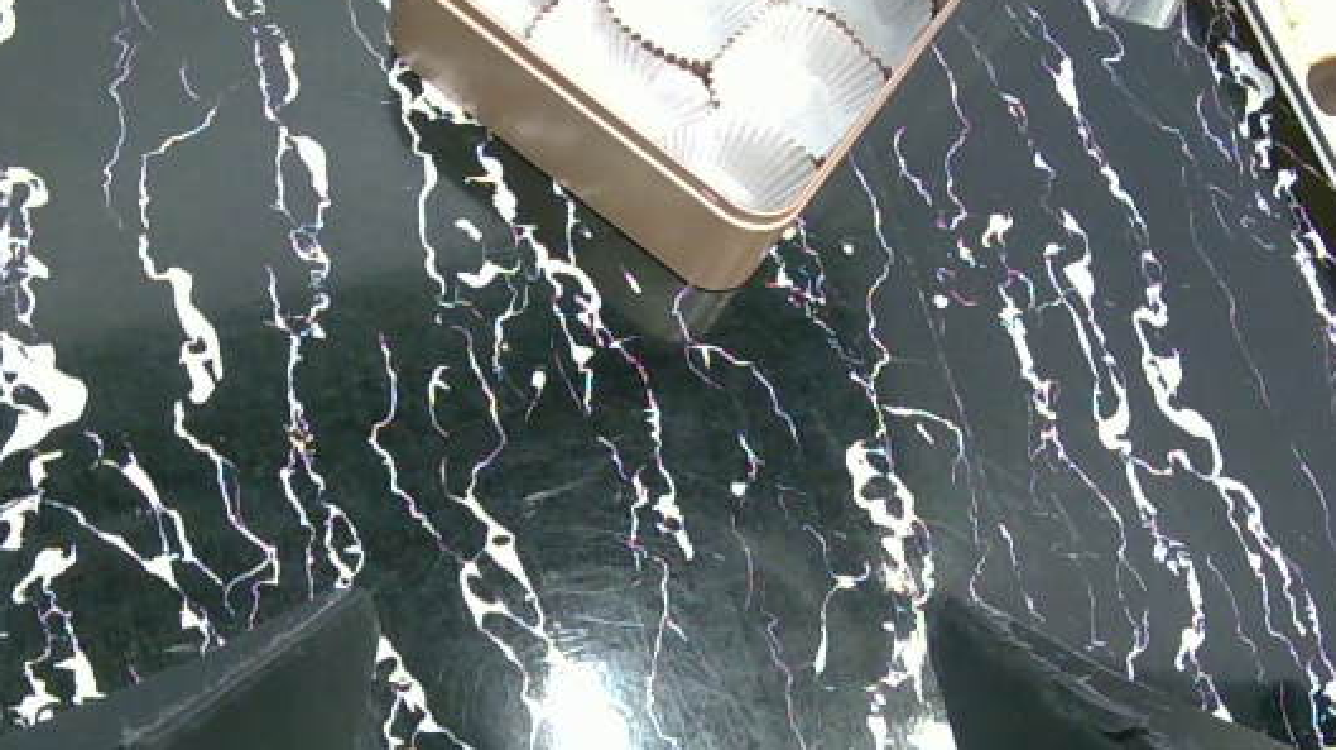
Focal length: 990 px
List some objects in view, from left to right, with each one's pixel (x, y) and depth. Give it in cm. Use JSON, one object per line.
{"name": "white paper baking cup", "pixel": [753, 167], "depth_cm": 40.6}
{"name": "white paper baking cup", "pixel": [794, 71], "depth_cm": 41.4}

